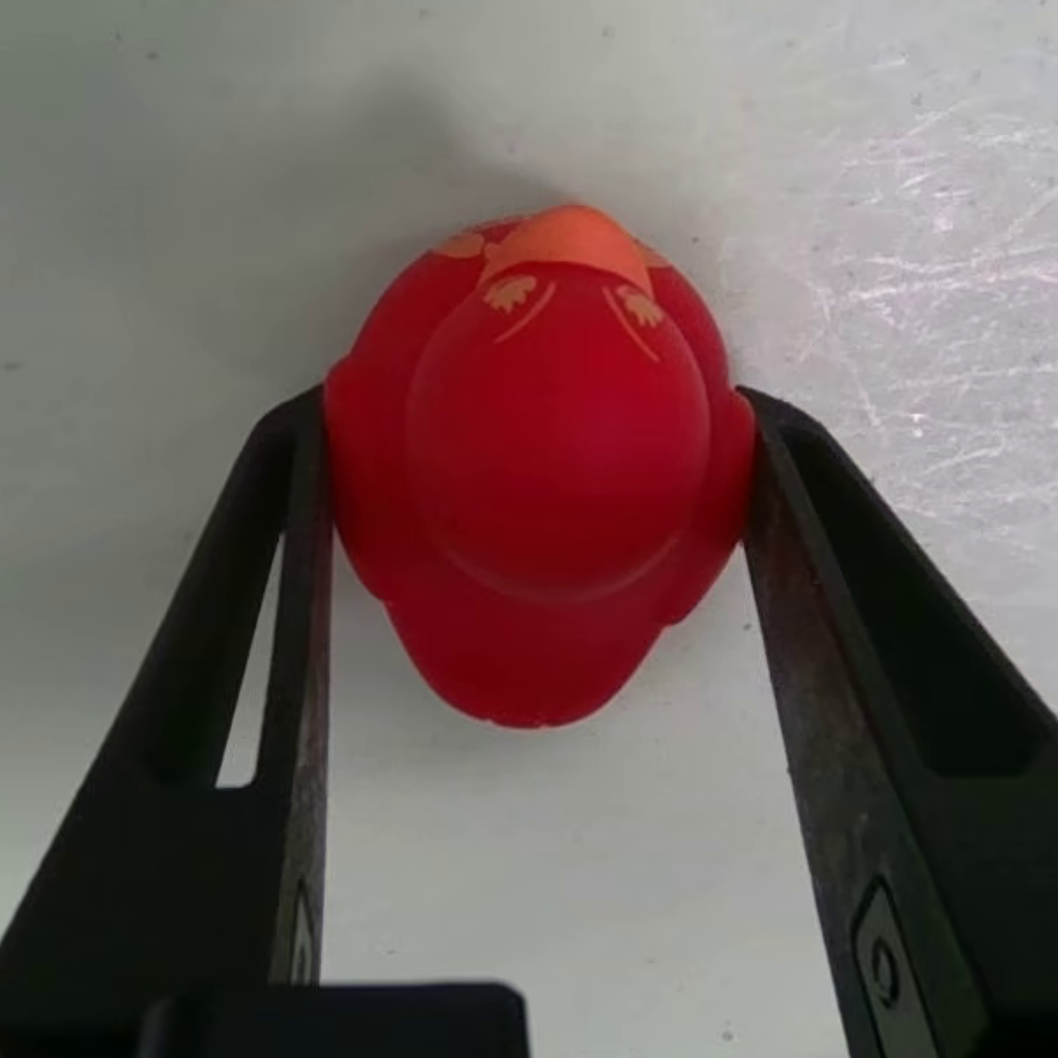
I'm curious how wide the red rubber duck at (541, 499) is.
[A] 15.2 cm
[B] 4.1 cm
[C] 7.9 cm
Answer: B
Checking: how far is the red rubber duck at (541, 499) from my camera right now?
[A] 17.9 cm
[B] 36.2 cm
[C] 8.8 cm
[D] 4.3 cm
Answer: C
